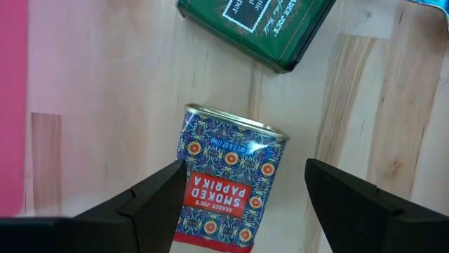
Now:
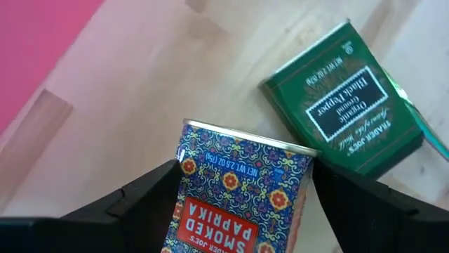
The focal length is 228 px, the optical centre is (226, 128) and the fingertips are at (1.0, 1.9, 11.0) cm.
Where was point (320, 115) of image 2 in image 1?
[237, 12]
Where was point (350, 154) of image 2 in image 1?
[276, 34]
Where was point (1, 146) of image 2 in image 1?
[30, 168]
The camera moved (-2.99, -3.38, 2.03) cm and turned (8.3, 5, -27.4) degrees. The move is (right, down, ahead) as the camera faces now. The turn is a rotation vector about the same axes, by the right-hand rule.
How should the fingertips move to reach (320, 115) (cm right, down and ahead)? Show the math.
Same point in image 1: (237, 12)
Lens distortion: small
Without the rotation = (237, 12) rotated by (-8.3, -5, 27.4) degrees = (259, 63)
Parallax in x = 259 - 320 = -61 px
Pixels from centre = 259 - 226 = 33 px
Depth = (focal length * move right - pixels from centre * move ahead) / parallax = (228 * (-2.99) - 33 * 2.03) / (-61) = (-681.72 - 66.99) / (-61) = -748.71 / (-61) = 12.3 cm
Right of the camera = (x - centre x) * depth / focal length = (320 - 226) * 12.3 / 228 = 5.1 cm
Down from the camera = (y - centre y) * depth / focal length = (115 - 128) * 12.3 / 228 = -0.7 cm
From the fingertips = (right, down, depth) - fingertips = (5.1, -0.7, 12.3) - (1.0, 1.9, 11.0) = (4.1, -2.6, 1.3) cm
Would closing now pinch that exact spot? no
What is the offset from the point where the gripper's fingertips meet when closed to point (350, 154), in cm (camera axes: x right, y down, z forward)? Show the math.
Same point in image 1: (276, 34)
Lens distortion: small
Without the rotation = (276, 34) rotated by (-8.3, -5, 27.4) degrees = (282, 98)
Parallax in x = 282 - 350 = -68 px
Pixels from centre = 282 - 226 = 56 px
Depth = (focal length * move right - pixels from centre * move ahead) / parallax = (228 * (-2.99) - 56 * 2.03) / (-68) = (-681.72 - 113.68) / (-68) = -795.4 / (-68) = 11.7 cm
Right of the camera = (x - centre x) * depth / focal length = (350 - 226) * 11.7 / 228 = 6.4 cm
Down from the camera = (y - centre y) * depth / focal length = (154 - 128) * 11.7 / 228 = 1.3 cm
From the fingertips = (right, down, depth) - fingertips = (6.4, 1.3, 11.7) - (1.0, 1.9, 11.0) = (5.4, -0.6, 0.7) cm
Would closing now pinch that exact spot? no
